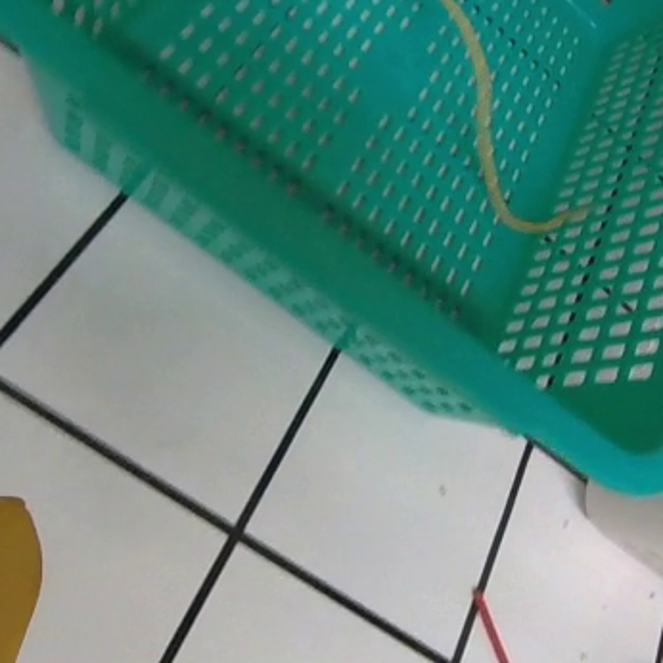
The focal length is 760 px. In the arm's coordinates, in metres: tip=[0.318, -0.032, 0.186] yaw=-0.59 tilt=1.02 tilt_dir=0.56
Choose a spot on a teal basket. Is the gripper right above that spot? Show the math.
Teal basket: at (280, 112)
Spot straight below the gripper: (87, 576)
Error right in the image ≈ 0.046 m
Error up in the image ≈ 0.181 m
Image right, in the arm's axes = (cos(yaw), sin(yaw)) = (cos(-0.59), sin(-0.59)) = (0.831, -0.556)
Image up, in the arm's axes = (-sin(yaw), cos(yaw)) = (0.556, 0.831)
Move = error right × image right + error up × image up = 0.046 × (0.831, -0.556) + 0.181 × (0.556, 0.831) = (0.139, 0.125) m
New position = tip + move = (0.318, -0.032) + (0.139, 0.125) = (0.457, 0.093) m
Length of the move = √(0.139² + 0.125²) = 0.187 m
Lined up (within 0.02 m)? 0.187 ≥ 0.02, so no
